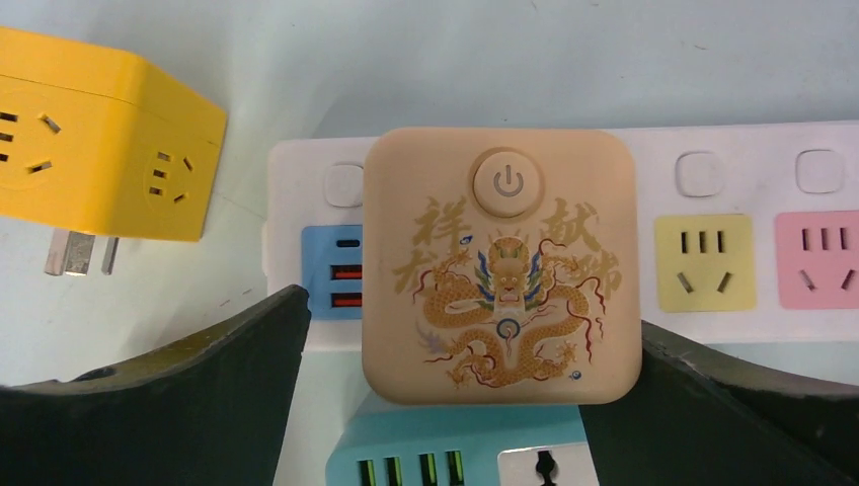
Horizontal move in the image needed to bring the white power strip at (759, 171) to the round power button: left.
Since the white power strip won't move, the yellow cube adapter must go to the right in the image to meet it.
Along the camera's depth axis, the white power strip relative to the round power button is farther.
